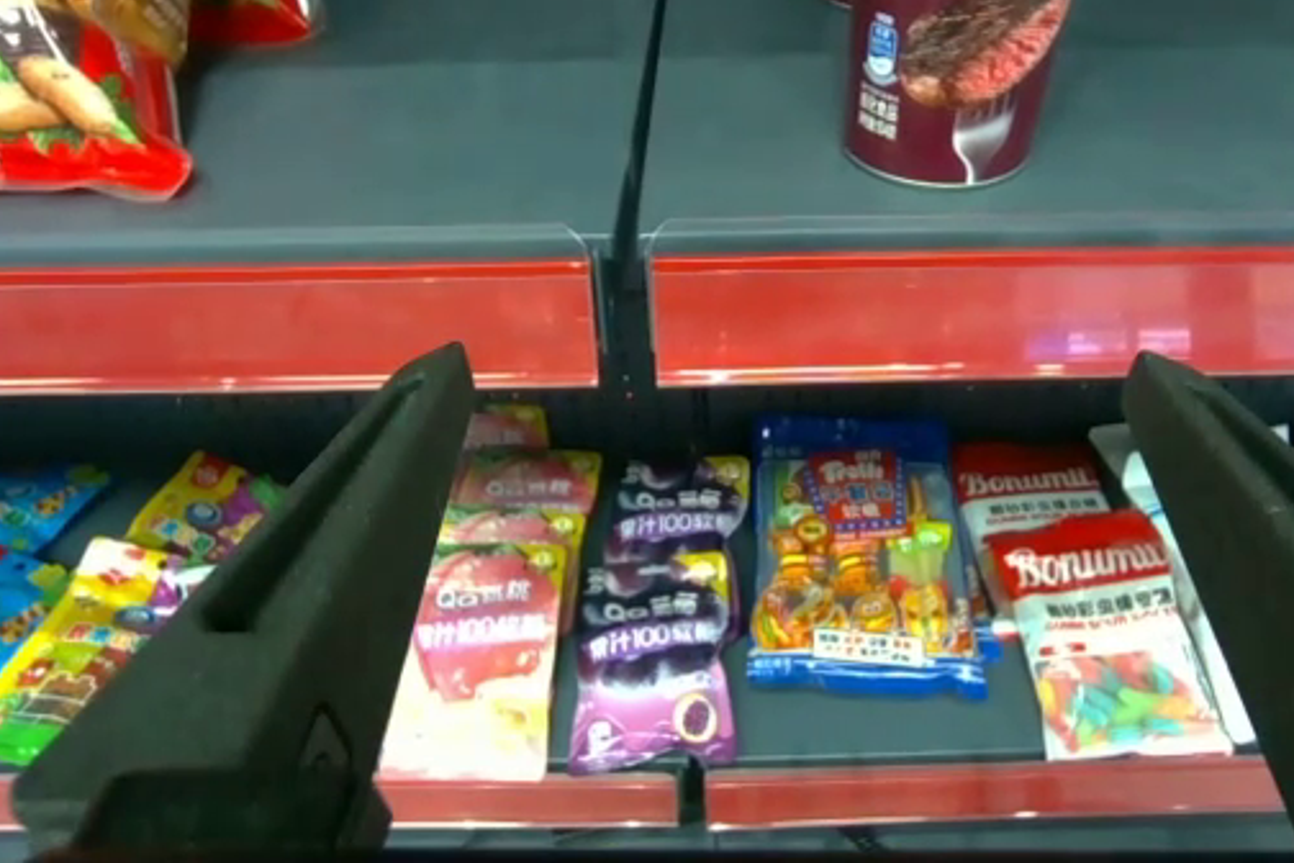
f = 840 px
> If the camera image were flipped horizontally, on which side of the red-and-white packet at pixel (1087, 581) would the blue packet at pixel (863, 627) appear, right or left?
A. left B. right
B. right
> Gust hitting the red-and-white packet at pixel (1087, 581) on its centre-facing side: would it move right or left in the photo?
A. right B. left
A. right
